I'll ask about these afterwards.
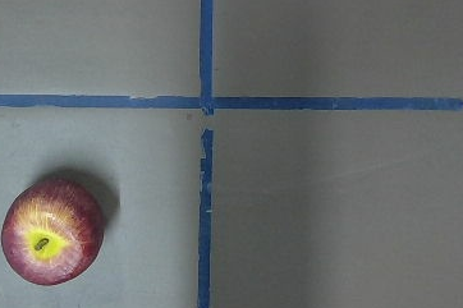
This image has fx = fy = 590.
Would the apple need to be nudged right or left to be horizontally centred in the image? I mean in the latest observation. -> right
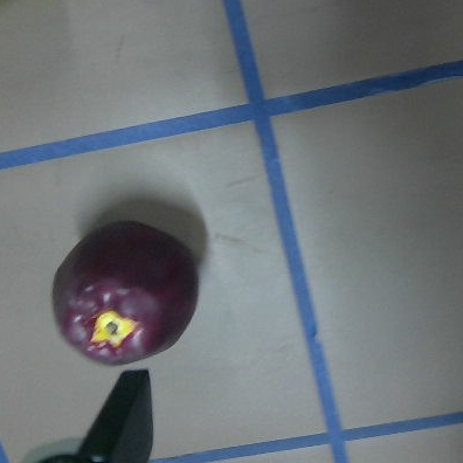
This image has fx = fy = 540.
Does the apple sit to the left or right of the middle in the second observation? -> left
